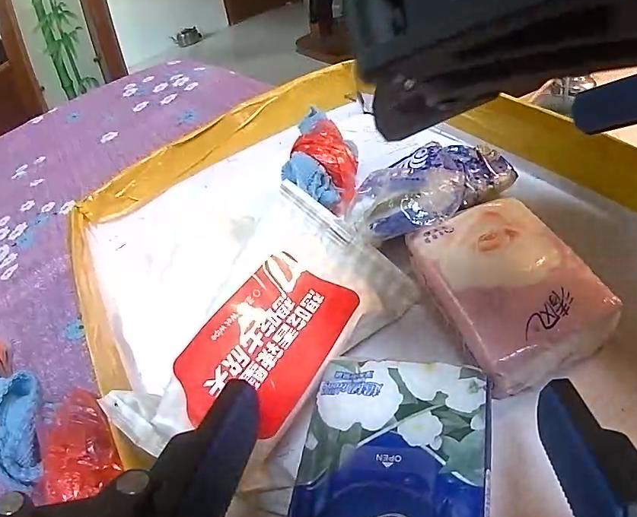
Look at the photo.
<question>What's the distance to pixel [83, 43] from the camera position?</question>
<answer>approx. 45.3 inches</answer>
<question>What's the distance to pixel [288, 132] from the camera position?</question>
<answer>approx. 12.7 inches</answer>
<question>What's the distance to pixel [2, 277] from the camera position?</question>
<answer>approx. 12.0 inches</answer>
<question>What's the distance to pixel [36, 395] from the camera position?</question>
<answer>approx. 6.1 inches</answer>
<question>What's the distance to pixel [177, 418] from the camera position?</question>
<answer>approx. 5.2 inches</answer>
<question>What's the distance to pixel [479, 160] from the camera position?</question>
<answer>approx. 8.3 inches</answer>
